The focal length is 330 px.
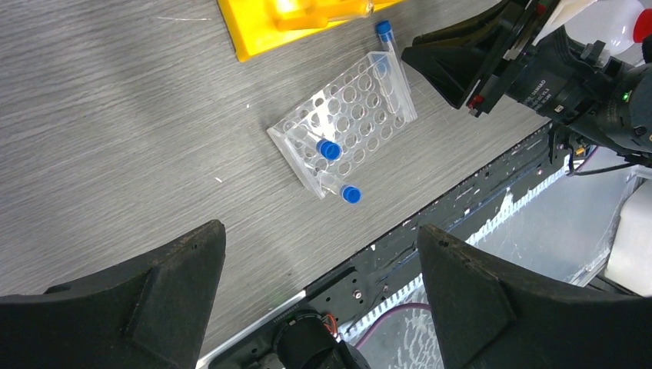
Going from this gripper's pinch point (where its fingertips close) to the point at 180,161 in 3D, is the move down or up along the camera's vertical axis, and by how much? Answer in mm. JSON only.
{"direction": "up", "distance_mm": 39}

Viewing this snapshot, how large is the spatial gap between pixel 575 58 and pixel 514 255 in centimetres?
48.3

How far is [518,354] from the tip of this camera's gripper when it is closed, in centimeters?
9.1

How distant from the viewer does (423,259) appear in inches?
5.48

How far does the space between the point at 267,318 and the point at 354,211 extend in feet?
0.52

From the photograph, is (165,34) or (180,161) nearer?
(165,34)

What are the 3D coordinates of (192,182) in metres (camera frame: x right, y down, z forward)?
(-0.114, -0.004, 0.284)

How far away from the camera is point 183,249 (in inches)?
4.17

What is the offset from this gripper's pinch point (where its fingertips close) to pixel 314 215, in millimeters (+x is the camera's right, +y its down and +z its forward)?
(-9, 14, 214)

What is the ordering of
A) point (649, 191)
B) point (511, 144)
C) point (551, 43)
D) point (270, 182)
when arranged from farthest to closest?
1. point (649, 191)
2. point (511, 144)
3. point (270, 182)
4. point (551, 43)

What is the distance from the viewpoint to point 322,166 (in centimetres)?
33.6

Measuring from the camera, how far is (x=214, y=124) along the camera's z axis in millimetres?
278

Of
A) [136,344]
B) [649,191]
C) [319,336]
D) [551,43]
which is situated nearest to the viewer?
[136,344]

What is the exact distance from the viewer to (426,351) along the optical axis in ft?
1.90

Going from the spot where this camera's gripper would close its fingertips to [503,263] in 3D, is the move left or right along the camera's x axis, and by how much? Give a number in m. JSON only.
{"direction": "right", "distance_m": 0.054}

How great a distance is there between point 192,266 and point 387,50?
301mm

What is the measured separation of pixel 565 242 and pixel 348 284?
0.61m

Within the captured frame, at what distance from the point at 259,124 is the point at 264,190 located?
0.209 feet

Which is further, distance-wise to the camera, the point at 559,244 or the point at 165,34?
the point at 559,244

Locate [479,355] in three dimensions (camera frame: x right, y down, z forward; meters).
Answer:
(0.042, 0.046, 0.090)

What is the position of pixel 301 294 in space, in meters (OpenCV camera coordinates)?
(-0.029, 0.128, 0.392)

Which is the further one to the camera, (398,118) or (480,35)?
(398,118)

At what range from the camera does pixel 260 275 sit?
1.157 ft

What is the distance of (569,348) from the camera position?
0.06m

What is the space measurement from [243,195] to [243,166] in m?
0.03

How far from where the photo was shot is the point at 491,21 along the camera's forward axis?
0.27 metres

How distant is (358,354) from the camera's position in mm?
313
